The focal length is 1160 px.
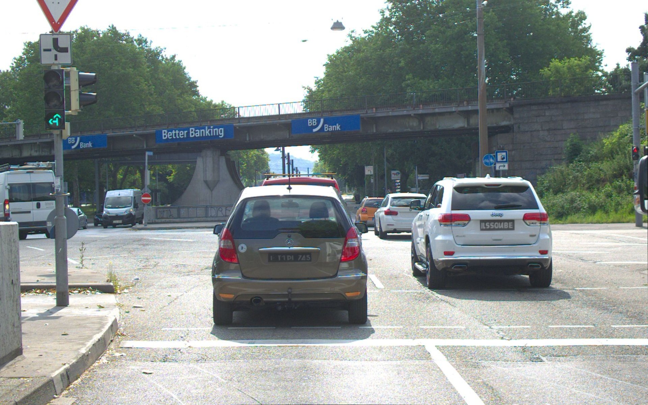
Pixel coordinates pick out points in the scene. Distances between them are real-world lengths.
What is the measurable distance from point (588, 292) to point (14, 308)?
989 cm

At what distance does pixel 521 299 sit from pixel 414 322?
315 cm

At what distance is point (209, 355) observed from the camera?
1028 cm

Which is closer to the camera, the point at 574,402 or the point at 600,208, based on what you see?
the point at 574,402

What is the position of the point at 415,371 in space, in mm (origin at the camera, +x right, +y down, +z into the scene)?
(760, 1390, 9351)

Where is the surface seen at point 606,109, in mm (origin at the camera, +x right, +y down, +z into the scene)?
(14845, -4599, 60300)

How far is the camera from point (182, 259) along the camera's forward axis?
24.8 metres

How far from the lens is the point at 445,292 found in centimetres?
1658

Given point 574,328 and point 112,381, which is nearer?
point 112,381

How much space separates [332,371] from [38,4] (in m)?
9.04

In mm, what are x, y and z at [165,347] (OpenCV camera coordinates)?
(-1439, 1369, 10658)

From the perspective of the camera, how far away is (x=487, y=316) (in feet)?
43.7

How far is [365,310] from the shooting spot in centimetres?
1318

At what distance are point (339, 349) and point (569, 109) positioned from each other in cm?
5297

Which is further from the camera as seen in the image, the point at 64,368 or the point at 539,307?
the point at 539,307

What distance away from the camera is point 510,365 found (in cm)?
968

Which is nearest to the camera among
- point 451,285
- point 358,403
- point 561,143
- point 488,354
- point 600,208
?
point 358,403

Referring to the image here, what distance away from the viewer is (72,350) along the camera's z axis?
30.6 ft

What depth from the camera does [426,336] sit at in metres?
11.6

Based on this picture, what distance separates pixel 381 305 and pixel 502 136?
52.3 m

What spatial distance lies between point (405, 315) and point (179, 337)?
2.98m

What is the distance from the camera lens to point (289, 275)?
13.0m

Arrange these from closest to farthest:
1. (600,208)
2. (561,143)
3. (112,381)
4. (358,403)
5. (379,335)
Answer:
(358,403) < (112,381) < (379,335) < (600,208) < (561,143)
